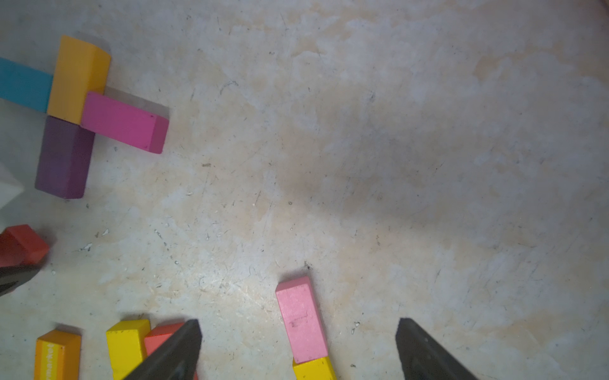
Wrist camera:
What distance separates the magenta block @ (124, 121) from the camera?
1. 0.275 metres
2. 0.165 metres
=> 2
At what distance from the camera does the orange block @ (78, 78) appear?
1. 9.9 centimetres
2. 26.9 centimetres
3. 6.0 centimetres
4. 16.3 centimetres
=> 4
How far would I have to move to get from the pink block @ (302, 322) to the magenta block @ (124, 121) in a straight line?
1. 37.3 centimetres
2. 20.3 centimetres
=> 2
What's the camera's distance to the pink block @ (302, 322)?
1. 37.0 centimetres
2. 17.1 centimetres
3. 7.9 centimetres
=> 2
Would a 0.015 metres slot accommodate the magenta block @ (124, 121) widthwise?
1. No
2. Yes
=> 1
